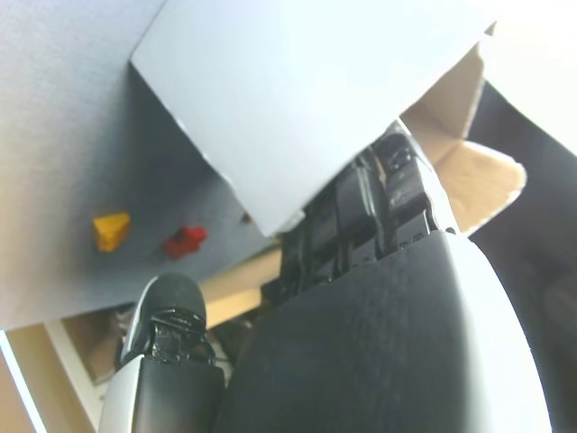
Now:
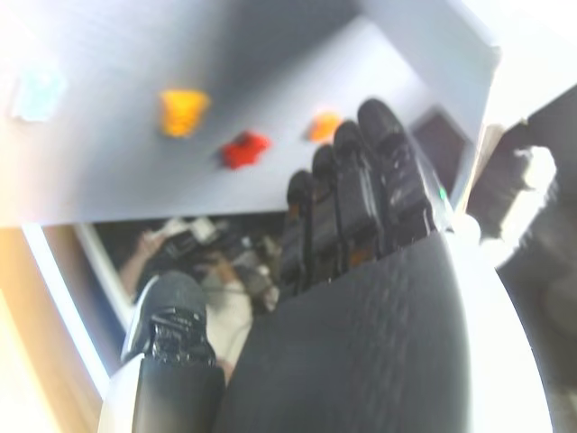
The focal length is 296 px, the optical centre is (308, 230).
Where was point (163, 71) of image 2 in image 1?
[88, 209]
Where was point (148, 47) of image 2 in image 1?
[70, 198]
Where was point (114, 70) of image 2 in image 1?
[44, 218]
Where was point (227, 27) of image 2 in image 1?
[139, 171]
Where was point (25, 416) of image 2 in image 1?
out of view
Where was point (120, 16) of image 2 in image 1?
[42, 186]
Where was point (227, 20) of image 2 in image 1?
[137, 167]
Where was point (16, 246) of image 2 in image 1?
out of view
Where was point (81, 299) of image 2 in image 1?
[42, 394]
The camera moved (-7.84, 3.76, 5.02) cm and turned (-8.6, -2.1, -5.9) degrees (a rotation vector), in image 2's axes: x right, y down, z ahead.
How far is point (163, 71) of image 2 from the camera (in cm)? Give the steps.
Match in image 1: (88, 209)
Lens distortion: small
Without the rotation = (88, 209) rotated by (8.6, 2.1, 5.9) degrees = (104, 142)
Shift in y = 142 - 71 = 71 px
Pixels from centre = 142 - 230 = -88 px
Depth = (focal length * move down - pixels from centre * move ahead) / shift = (296 * 3.76 - (-88) * 5.02) / 71 = (1112.96 - (-441.76)) / 71 = 1554.72 / 71 = 21.9 cm
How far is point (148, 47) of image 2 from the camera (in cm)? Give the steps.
Match in image 1: (70, 198)
Lens distortion: small
Without the rotation = (70, 198) rotated by (8.6, 2.1, 5.9) degrees = (87, 129)
Shift in y = 129 - 47 = 82 px
Pixels from centre = 129 - 230 = -101 px
Depth = (focal length * move down - pixels from centre * move ahead) / shift = (296 * 3.76 - (-101) * 5.02) / 82 = (1112.96 - (-507.02)) / 82 = 1619.98 / 82 = 19.8 cm
